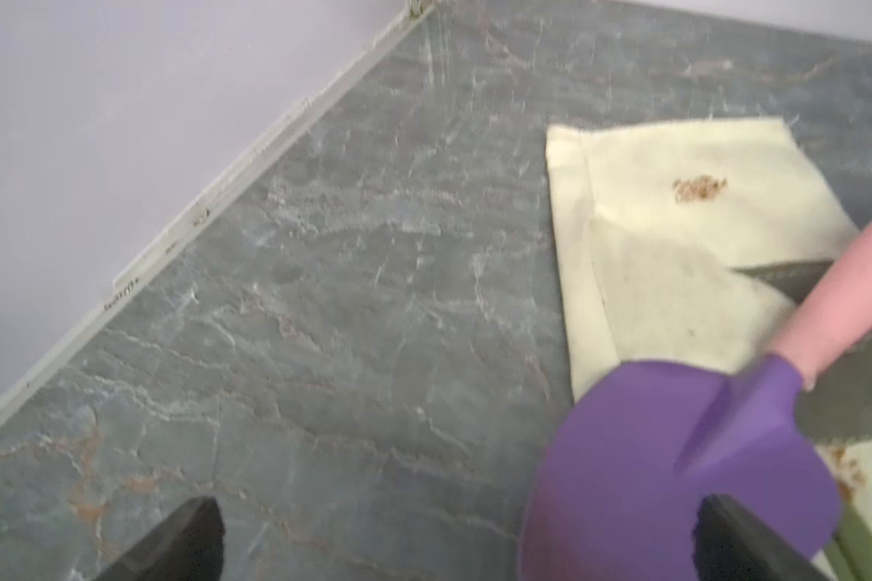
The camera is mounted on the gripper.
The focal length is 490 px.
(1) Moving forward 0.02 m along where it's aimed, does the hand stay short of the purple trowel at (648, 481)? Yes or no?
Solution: yes
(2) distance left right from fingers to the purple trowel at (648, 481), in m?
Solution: right by 0.060 m
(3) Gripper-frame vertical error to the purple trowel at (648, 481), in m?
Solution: down by 0.036 m
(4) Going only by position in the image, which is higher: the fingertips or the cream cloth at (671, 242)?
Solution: the cream cloth at (671, 242)
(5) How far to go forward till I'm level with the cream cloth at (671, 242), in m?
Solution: roughly 0.132 m
